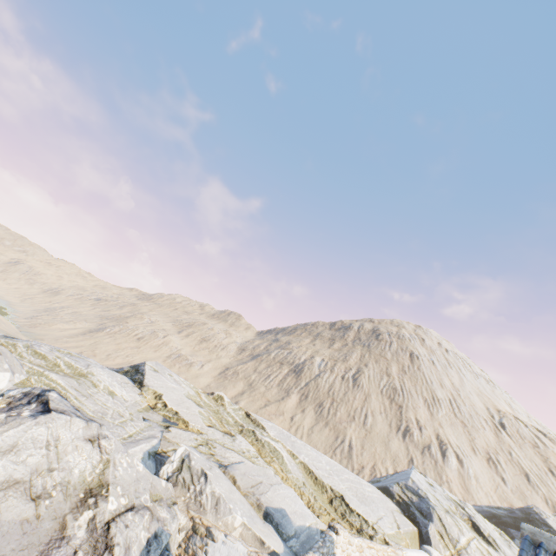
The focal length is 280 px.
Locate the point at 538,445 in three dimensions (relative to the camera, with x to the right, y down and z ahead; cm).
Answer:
(5066, 3256, 5412)

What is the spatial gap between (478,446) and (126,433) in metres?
62.1

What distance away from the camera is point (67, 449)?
7.20 meters

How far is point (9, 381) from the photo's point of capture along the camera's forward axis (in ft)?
23.0

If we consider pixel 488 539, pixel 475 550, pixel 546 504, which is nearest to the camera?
pixel 475 550

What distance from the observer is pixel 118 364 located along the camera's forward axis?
2334 inches

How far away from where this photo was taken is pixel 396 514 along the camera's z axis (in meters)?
18.4

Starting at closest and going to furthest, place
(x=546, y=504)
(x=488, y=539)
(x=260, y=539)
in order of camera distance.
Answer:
(x=260, y=539), (x=488, y=539), (x=546, y=504)

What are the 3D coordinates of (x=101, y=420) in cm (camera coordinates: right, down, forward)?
(-776, 627, 1220)

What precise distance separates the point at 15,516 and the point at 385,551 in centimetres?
1464

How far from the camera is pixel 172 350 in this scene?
7406 cm

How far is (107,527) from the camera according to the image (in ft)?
21.5

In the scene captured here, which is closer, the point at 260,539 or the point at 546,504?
the point at 260,539

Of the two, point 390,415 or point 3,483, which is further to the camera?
point 390,415

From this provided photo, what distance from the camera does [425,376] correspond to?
220 ft

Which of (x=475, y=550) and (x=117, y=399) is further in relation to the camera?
(x=475, y=550)

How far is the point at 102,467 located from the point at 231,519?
4.46 metres

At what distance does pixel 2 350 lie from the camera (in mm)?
7441

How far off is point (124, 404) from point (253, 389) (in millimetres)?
49926

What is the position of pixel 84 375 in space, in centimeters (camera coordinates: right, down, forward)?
(-1020, 516, 1467)

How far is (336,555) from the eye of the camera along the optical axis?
1144cm

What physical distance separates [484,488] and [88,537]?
56.1m

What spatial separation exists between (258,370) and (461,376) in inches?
2127
